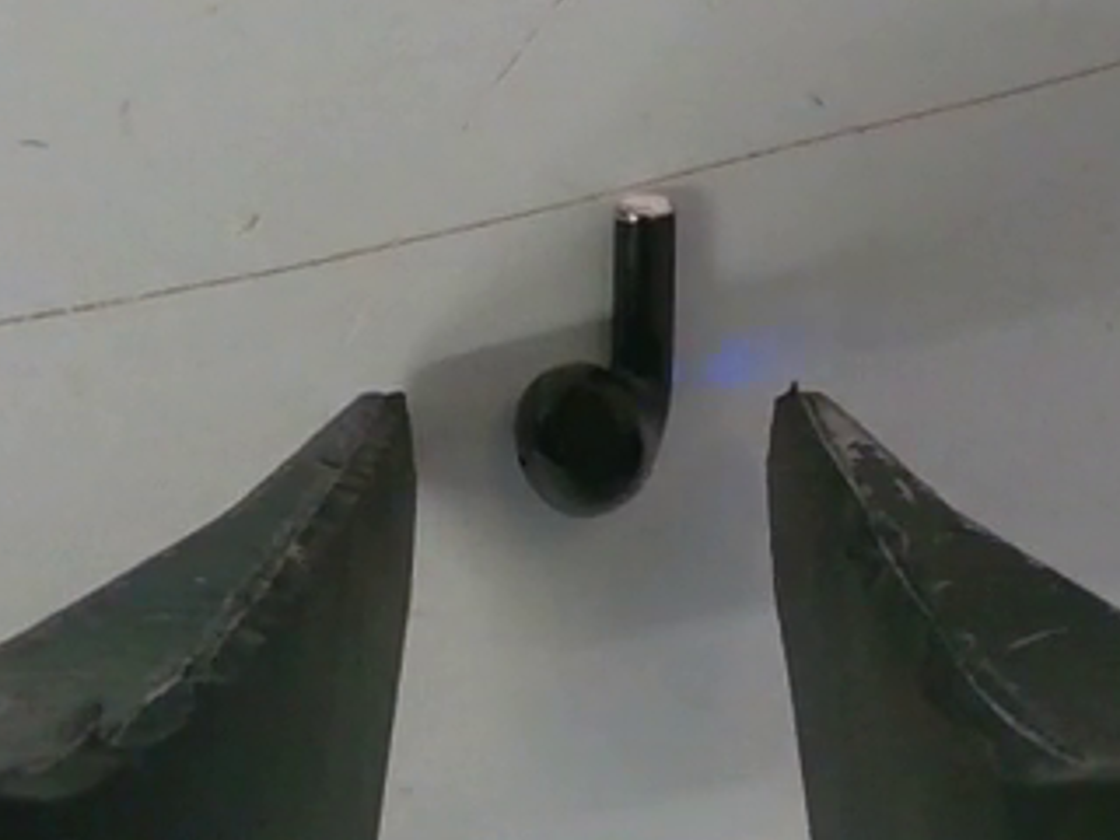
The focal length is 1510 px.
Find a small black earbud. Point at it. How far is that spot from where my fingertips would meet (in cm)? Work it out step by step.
Where the fingertips would meet: at (588, 421), depth: about 14.9 cm
Small black earbud: at (596, 407), depth: about 14.7 cm
Ahead = object depth - fingertip depth = 14.7 - 14.9 = -0.2 cm
Right of the fingertips: about 0.1 cm
Down from the fingertips: about -0.2 cm
Total distance = sqrt(ahead^2 + right^2 + down^2) = sqrt((-0.2)^2 + 0.1^2 + (-0.2)^2) = 0.3 cm
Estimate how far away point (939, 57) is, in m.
0.154
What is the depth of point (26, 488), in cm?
14.6
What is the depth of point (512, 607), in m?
0.160
